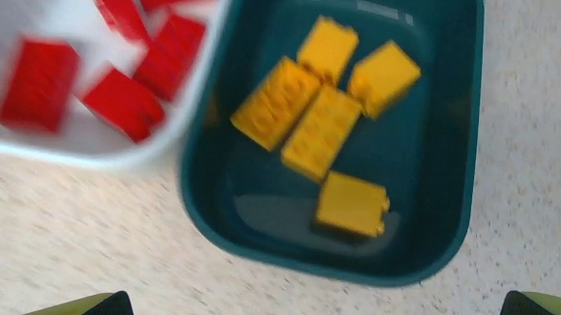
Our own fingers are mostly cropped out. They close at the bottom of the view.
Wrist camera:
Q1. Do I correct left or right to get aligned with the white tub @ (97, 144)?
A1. Left.

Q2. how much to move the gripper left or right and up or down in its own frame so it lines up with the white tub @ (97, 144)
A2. Left by 154 mm, then down by 28 mm.

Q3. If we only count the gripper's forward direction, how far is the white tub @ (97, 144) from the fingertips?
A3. About 178 mm.

